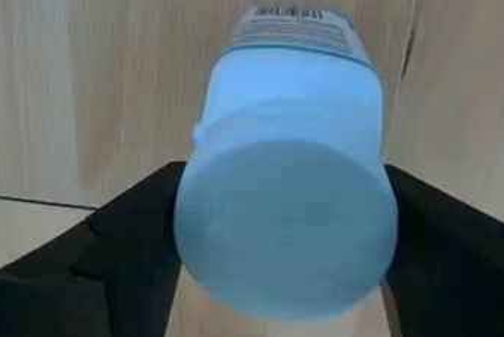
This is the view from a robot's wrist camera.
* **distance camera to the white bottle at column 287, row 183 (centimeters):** 8
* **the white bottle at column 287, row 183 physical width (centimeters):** 3
